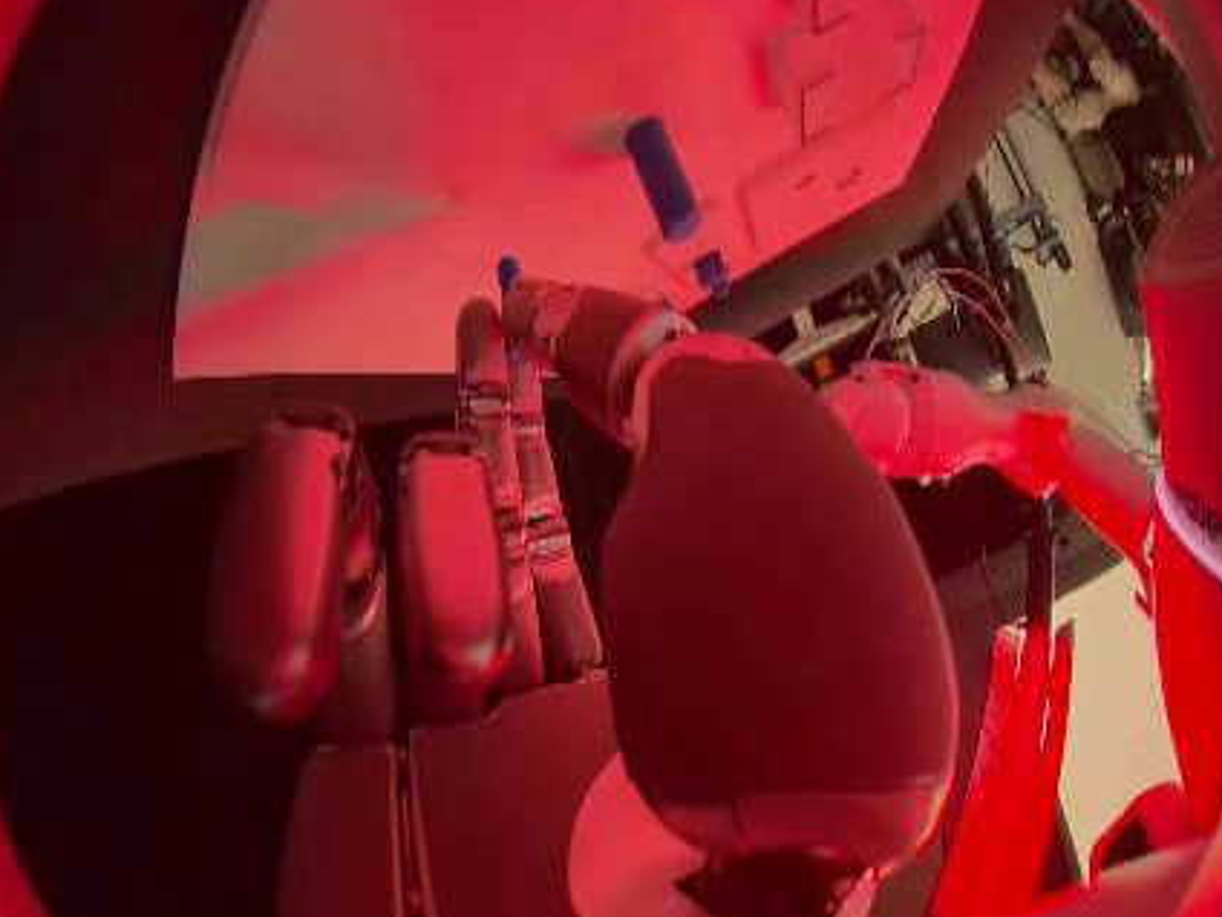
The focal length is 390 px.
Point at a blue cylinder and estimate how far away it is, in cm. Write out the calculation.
Pixel: (647, 142)
Edges: (639, 121), (688, 238)
Apparent span = √((688 − 639)² + (238 − 121)²) = 127 px
Physical span ≈ 4.4 cm
Distance from the camera = focal length × physical span / apparent span = 390 × 4.4 / 127 = 13.5 cm
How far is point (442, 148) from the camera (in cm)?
11.3
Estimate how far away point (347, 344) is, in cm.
18.5
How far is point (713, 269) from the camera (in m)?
0.271
